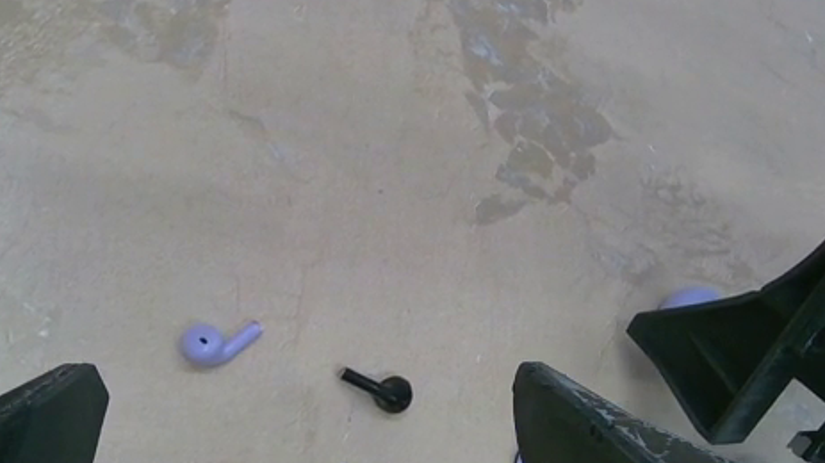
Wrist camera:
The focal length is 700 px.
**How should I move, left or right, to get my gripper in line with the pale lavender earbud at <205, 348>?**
Left.

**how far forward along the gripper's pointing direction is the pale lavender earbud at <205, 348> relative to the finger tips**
3.0 inches.

